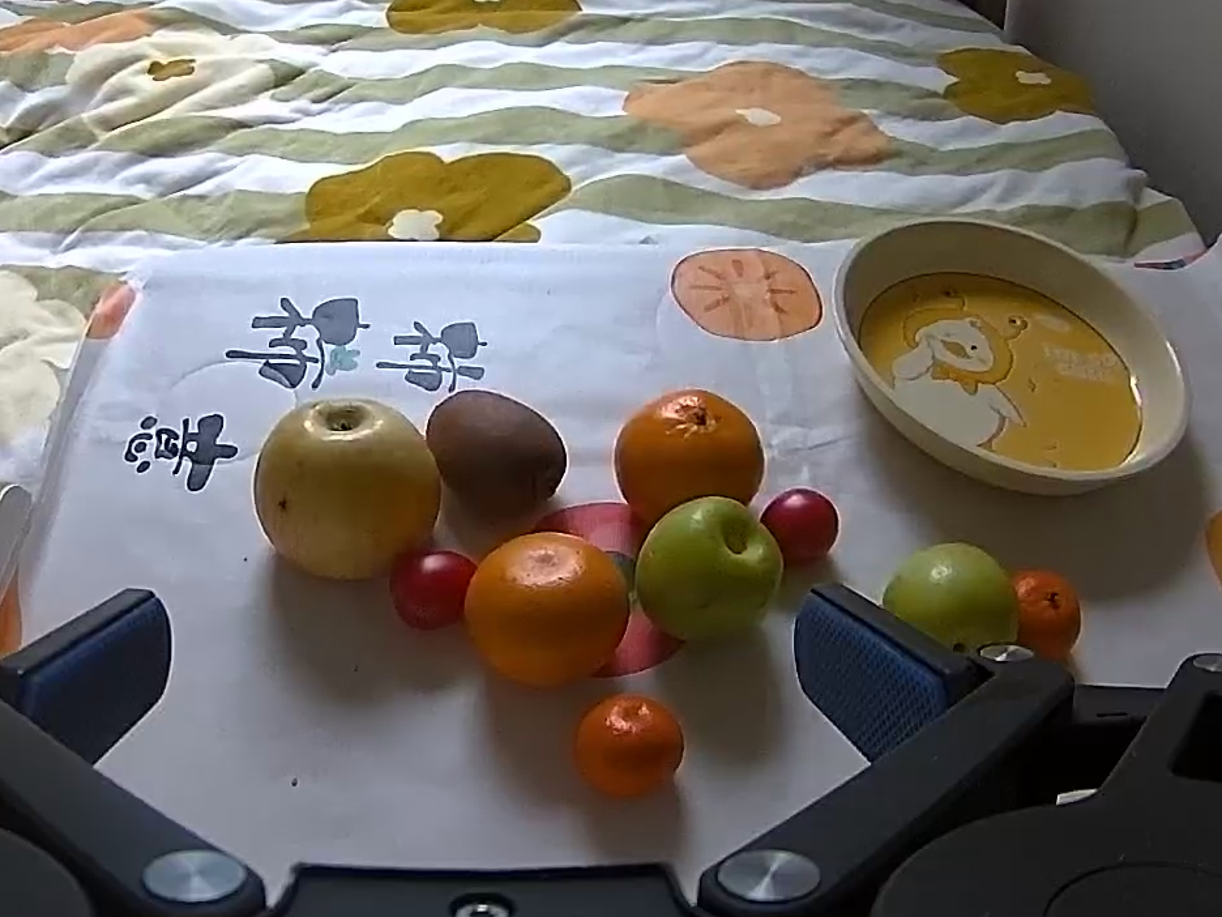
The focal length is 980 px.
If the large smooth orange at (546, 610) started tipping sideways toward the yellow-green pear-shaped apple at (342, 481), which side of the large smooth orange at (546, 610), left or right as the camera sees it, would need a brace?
left
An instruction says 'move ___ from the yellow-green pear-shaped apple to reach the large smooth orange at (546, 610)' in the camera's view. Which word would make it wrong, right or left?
left
